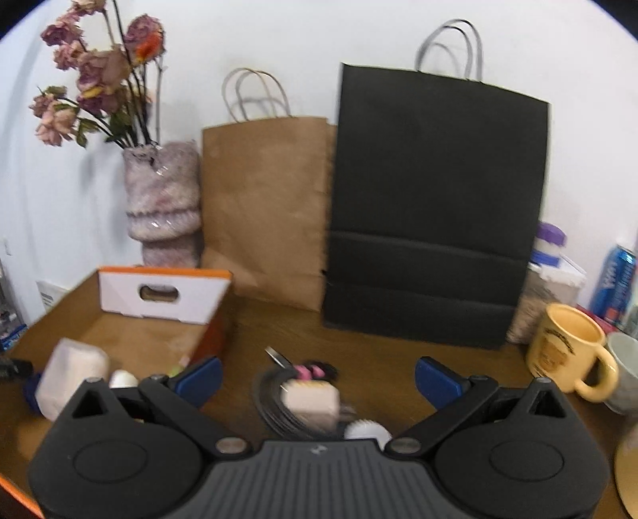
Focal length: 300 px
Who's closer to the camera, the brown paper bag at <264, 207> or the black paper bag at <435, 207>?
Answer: The black paper bag.
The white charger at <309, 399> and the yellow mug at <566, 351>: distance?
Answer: Approximately 29.6 centimetres.
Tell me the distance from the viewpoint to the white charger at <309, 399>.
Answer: Approximately 22.7 centimetres.
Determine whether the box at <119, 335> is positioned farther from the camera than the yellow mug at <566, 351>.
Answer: Yep.
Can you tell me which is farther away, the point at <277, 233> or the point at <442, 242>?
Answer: The point at <277, 233>.
